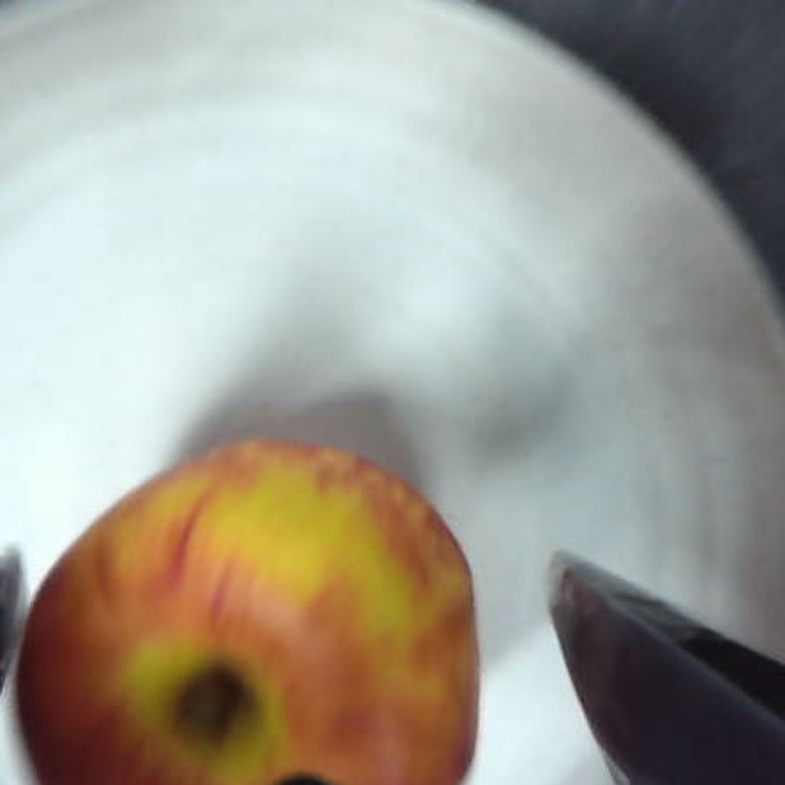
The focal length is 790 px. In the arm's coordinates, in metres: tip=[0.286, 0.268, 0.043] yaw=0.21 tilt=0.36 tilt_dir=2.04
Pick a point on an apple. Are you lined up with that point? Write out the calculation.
Apple: pixel (261, 655)
Going straight down, the gripper lands at: (290, 574)
Error right in the picture ≈ -0.001 m
Error up in the picture ≈ -0.003 m
Picture right, in the arm's axes = (cos(yaw), sin(yaw)) = (cos(0.21), sin(0.21)) = (0.978, 0.208)
Picture up, in the arm's axes = (-sin(yaw), cos(yaw)) = (-0.208, 0.978)
Move = error right × picture right + error up × picture up = -0.001 × (0.978, 0.208) + (-0.003) × (-0.208, 0.978) = (0.000, -0.003) m
Goal = tip + move = (0.286, 0.268) + (0.000, -0.003) = (0.286, 0.265) m
Distance to move = √(0.000² + (-0.003)²) = 0.003 m
Lined up (within 0.02 m)? 0.003 < 0.02, so yes
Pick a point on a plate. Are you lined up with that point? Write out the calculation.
Plate: pixel (244, 212)
Going straight down, the gripper lands at: (290, 574)
Error right in the picture ≈ -0.012 m
Error up in the picture ≈ 0.067 m
Picture right, in the arm's axes = (cos(yaw), sin(yaw)) = (cos(0.21), sin(0.21)) = (0.978, 0.208)
Picture up, in the arm's axes = (-sin(yaw), cos(yaw)) = (-0.208, 0.978)
Move = error right × picture right + error up × picture up = -0.012 × (0.978, 0.208) + 0.067 × (-0.208, 0.978) = (-0.026, 0.063) m
Goal = tip + move = (0.286, 0.268) + (-0.026, 0.063) = (0.260, 0.331) m
Distance to move = √((-0.026)² + 0.063²) = 0.068 m
Lined up (within 0.02 m)? 0.068 ≥ 0.02, so no
